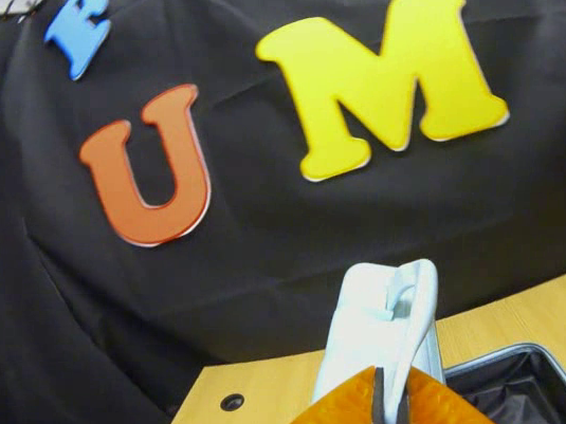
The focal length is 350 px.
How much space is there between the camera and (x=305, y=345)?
593 mm

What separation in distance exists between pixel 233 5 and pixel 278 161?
1.096ft

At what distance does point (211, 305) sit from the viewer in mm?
618

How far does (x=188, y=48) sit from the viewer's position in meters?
0.526

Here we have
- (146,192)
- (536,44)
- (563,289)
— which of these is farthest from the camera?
(146,192)

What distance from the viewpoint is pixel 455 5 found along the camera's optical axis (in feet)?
1.255

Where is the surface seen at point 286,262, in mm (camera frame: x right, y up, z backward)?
(3, -95, -556)

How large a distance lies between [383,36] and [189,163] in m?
0.387

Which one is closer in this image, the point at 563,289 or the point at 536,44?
the point at 536,44

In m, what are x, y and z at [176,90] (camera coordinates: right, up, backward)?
(-0.206, 0.238, -0.547)

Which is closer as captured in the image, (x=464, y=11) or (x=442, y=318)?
(x=464, y=11)

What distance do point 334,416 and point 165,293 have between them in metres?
0.615

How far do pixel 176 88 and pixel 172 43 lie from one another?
0.347 feet

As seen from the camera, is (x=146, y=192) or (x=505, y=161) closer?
(x=505, y=161)

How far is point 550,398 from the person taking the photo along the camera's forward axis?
24.0cm

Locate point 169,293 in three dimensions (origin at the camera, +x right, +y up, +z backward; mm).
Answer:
(-238, -177, -637)

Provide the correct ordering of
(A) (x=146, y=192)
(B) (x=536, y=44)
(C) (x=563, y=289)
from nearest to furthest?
(B) (x=536, y=44)
(C) (x=563, y=289)
(A) (x=146, y=192)

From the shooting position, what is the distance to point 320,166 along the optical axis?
498 millimetres

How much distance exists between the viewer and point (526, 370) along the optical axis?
0.966 ft

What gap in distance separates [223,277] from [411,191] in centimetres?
36.6

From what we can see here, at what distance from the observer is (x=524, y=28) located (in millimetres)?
355

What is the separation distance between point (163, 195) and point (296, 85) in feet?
1.043

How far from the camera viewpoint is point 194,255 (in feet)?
1.975
